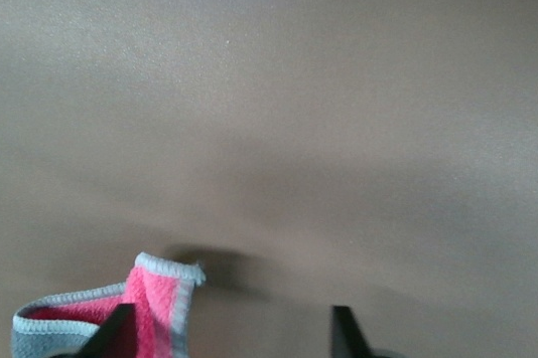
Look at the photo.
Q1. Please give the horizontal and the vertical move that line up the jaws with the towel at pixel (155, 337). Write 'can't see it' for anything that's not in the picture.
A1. Left 1.3 inches and down 0.1 inches.

